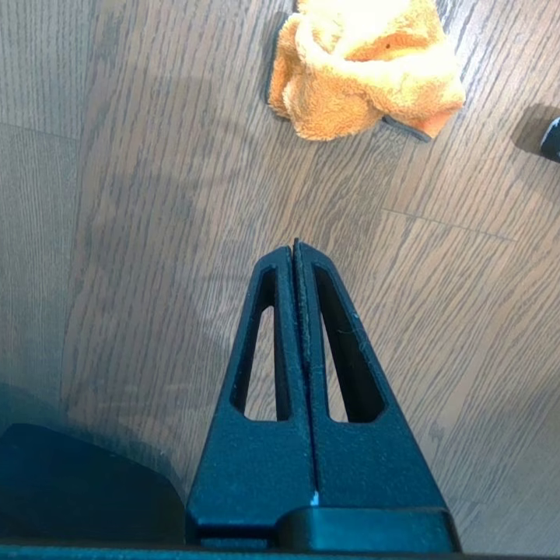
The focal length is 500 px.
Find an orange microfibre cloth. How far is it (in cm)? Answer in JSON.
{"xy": [365, 63], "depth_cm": 31.2}
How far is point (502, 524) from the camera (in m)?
0.58
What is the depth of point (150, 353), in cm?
49.7
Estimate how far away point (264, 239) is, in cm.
43.9
